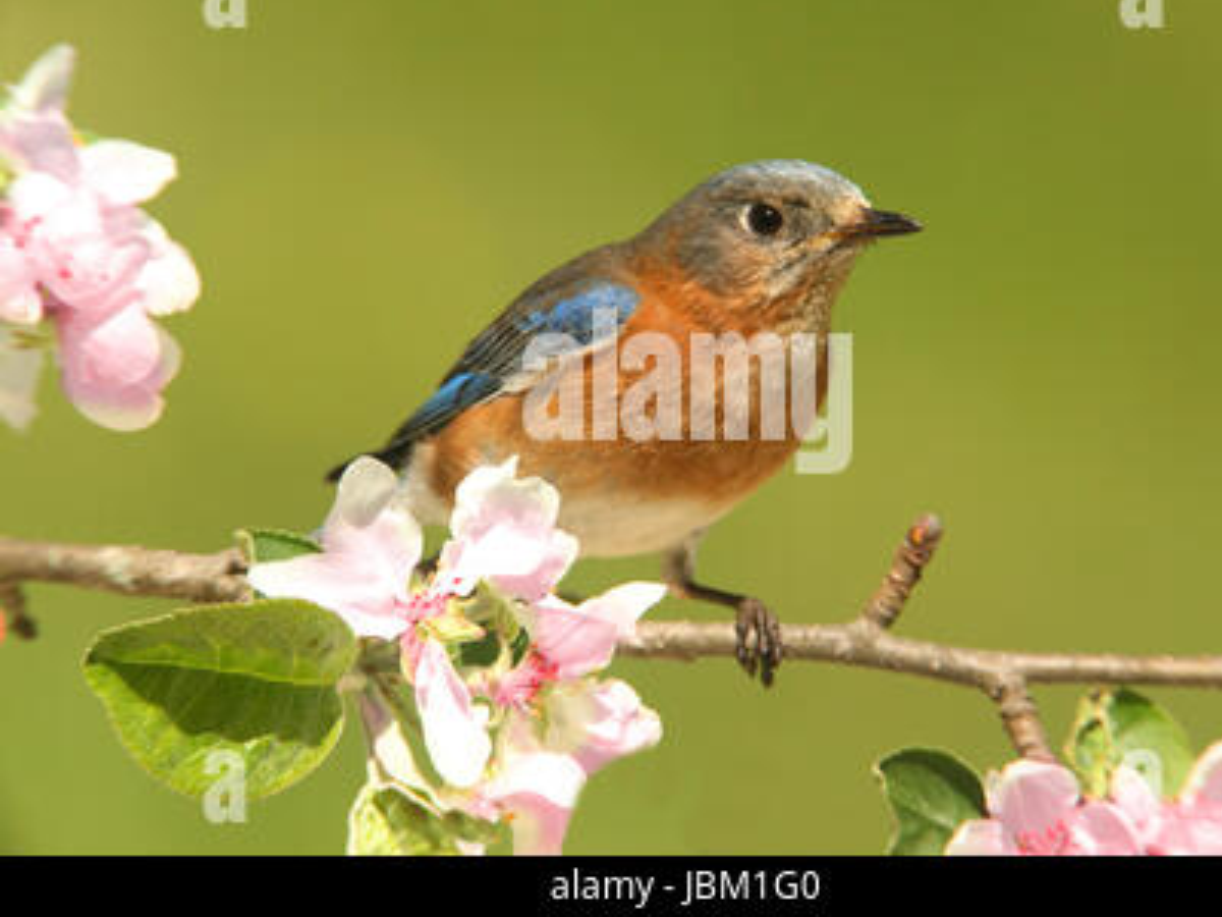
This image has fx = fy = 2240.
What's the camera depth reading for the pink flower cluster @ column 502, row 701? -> Roughly 357mm
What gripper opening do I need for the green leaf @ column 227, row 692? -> Roughly 30mm
